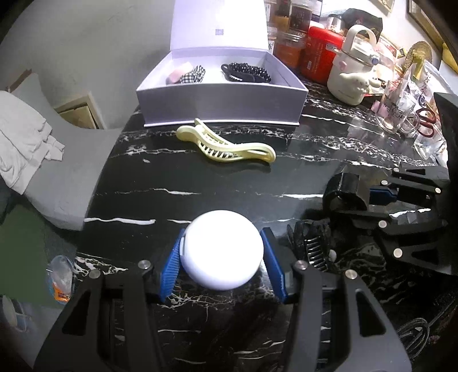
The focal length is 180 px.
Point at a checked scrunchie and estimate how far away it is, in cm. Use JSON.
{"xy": [192, 75], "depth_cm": 25.2}
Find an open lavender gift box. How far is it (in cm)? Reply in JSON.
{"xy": [220, 107], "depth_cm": 21.0}
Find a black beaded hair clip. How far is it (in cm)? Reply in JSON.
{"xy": [246, 73], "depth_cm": 28.7}
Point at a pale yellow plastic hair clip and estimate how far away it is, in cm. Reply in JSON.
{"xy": [226, 147], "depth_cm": 17.2}
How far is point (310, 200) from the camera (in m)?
0.16
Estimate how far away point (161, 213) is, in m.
0.15
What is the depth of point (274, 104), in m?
0.21
